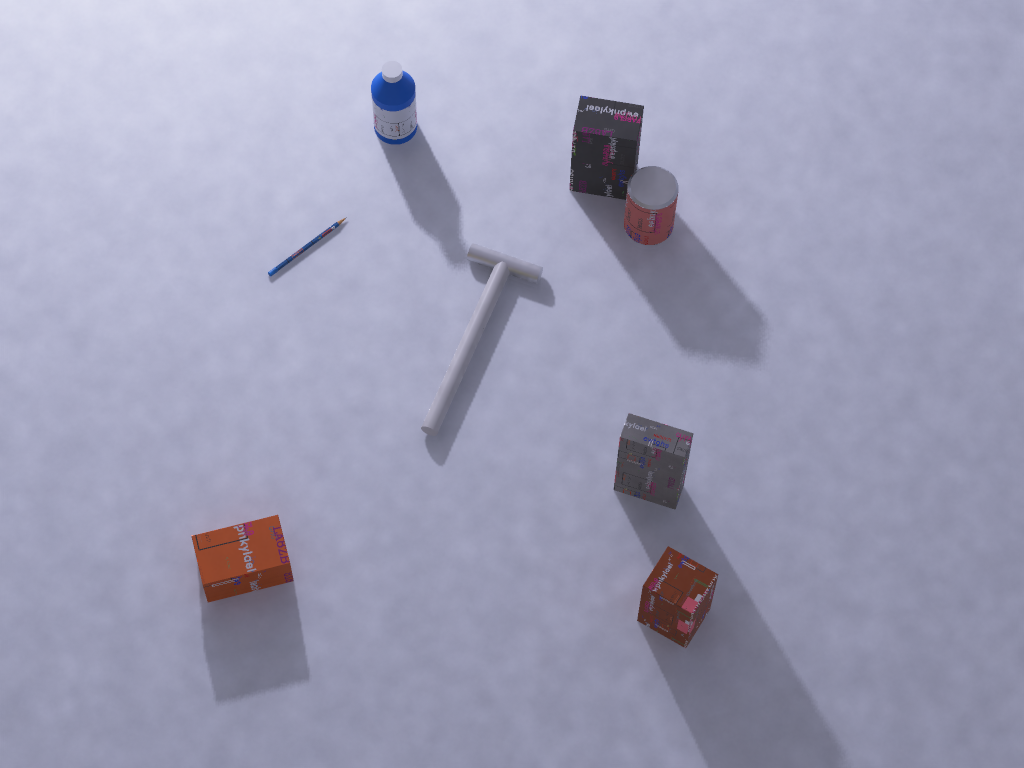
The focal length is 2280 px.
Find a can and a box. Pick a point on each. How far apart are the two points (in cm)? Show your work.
Can: pixel (650, 205), depth ≈ 328.6 cm
Box: pixel (242, 558), depth ≈ 308.1 cm
Gap across the image ≈ 74.8 cm
Depth gap = 328.6 - 308.1 = 20.5 cm
Distance = √(gap across the image² + depth gap²) = √(74.8² + 20.5²) = 77.6 cm
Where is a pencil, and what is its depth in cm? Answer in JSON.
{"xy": [305, 247], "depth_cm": 336.8}
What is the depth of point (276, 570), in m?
3.087
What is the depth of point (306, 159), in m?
3.446
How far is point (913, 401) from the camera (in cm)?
327.1
